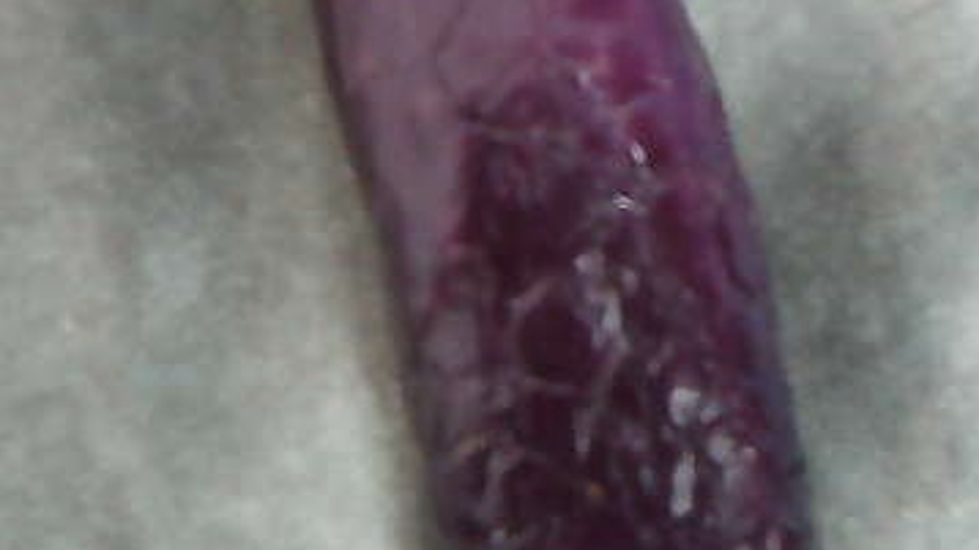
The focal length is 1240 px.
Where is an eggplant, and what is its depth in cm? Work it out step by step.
Position in the image: (600, 493)
Endpoints: (414, 430), (779, 359)
Apparent span = sqrt((779 - 414)^2 + (430 - 359)^2) = 372 px
Real span: about 3.4 cm
Depth = focal length * real span / apparent span = 1240 * 3.4 / 372 = 11.3 cm
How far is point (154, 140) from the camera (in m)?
0.137
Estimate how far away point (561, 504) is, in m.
0.107
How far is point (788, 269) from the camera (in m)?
0.145
